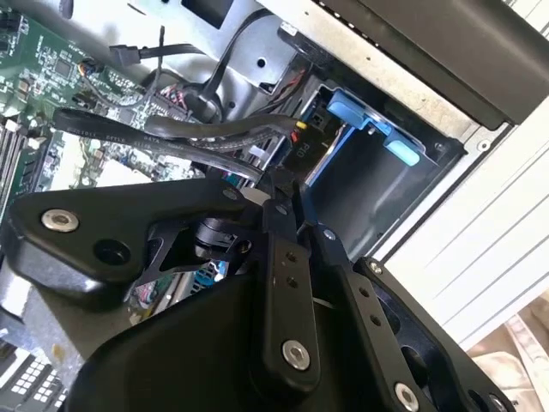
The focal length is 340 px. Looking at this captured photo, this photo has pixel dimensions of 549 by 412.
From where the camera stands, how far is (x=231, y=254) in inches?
4.29

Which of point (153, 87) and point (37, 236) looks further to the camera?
point (153, 87)

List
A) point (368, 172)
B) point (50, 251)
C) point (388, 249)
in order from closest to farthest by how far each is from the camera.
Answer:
point (50, 251) < point (388, 249) < point (368, 172)

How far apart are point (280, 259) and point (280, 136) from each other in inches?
3.67

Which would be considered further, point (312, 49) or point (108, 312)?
point (312, 49)

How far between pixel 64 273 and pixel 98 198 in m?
0.02

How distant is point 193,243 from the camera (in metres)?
0.11

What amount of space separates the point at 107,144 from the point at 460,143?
0.28 meters

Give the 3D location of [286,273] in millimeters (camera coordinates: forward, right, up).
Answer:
(85, 3, -17)

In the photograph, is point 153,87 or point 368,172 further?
point 153,87

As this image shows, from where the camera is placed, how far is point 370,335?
0.244ft

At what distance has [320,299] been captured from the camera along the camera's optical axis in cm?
9.3

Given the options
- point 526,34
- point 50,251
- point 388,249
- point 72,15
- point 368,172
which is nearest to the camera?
point 50,251

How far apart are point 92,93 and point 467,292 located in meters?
0.43

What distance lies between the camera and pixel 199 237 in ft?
0.34

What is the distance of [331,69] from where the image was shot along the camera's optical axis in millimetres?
156

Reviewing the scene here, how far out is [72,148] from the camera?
0.993 feet

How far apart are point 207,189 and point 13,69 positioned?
10.95 inches

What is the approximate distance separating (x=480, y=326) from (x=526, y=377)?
0.18 metres

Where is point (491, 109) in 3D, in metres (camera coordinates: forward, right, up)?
(0.134, 0.087, 0.038)

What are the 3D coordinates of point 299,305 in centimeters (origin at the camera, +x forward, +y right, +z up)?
(7.7, 0.6, -2.3)

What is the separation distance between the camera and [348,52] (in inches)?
4.99

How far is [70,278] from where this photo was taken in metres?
0.06
